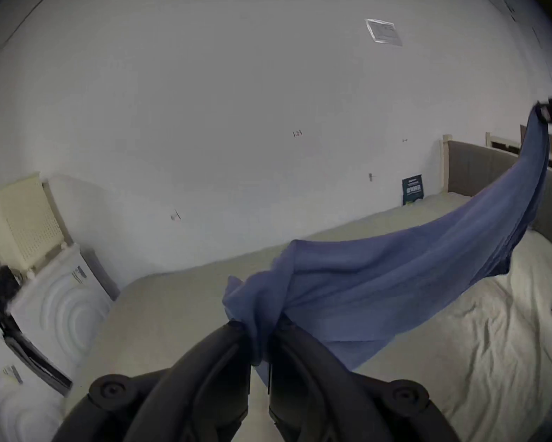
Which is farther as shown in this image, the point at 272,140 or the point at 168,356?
the point at 272,140

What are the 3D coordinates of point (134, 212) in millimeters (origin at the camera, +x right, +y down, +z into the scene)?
(-682, -47, 807)

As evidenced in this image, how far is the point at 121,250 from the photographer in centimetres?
86.1

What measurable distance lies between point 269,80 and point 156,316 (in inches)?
41.14

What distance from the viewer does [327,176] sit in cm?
90.1

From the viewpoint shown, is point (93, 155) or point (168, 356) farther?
point (93, 155)

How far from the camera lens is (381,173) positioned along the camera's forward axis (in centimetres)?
93.8

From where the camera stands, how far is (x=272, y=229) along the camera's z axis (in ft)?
3.119

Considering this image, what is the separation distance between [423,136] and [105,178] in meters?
1.715

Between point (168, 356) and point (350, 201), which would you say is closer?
point (168, 356)

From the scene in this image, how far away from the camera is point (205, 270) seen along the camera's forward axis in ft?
2.848

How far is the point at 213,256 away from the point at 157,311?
0.393m

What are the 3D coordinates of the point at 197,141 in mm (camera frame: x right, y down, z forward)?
(-324, -338, 752)

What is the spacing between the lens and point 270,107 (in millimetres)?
750

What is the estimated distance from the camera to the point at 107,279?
90.5cm

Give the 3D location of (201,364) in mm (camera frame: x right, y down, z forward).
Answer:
(-27, 54, 58)

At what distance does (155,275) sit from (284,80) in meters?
1.132

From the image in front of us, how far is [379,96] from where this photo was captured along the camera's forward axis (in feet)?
2.582

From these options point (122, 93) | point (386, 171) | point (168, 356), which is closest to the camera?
point (168, 356)

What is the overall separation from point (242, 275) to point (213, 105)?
2.324 feet

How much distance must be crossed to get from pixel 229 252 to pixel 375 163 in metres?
0.863

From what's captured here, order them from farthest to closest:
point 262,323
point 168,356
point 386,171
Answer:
point 386,171, point 168,356, point 262,323

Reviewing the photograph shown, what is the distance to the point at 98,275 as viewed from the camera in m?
0.884
